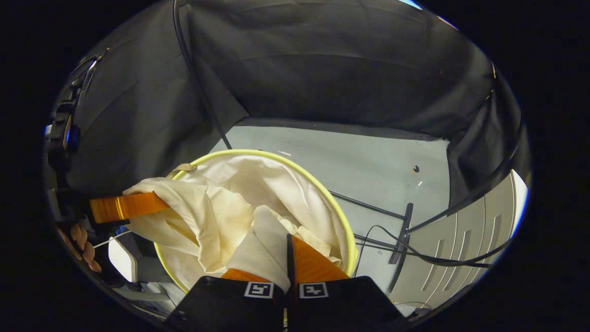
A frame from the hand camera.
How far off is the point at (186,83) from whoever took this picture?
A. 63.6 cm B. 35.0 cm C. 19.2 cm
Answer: A. 63.6 cm
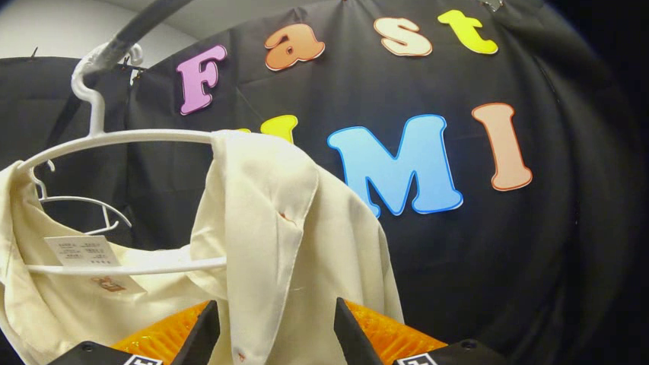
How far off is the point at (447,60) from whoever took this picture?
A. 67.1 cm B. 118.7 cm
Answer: A. 67.1 cm
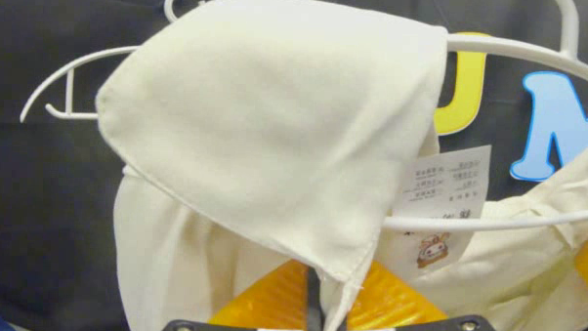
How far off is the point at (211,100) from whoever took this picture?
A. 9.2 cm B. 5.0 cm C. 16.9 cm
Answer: A. 9.2 cm
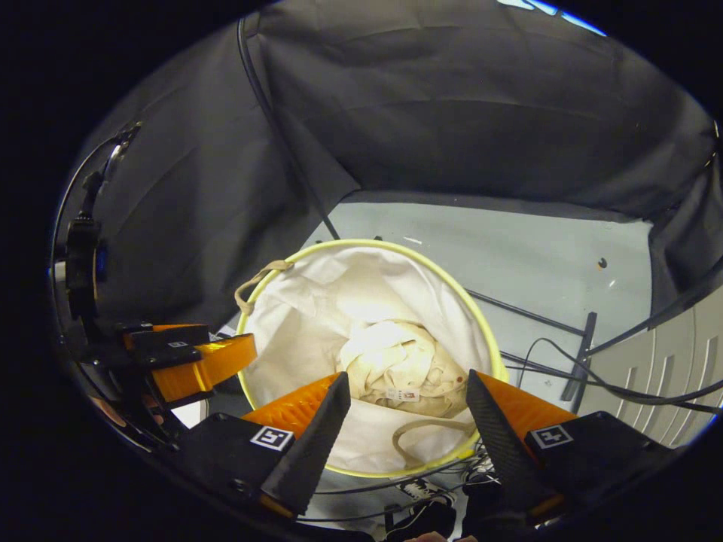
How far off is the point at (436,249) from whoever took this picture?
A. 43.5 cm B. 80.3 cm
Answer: B. 80.3 cm
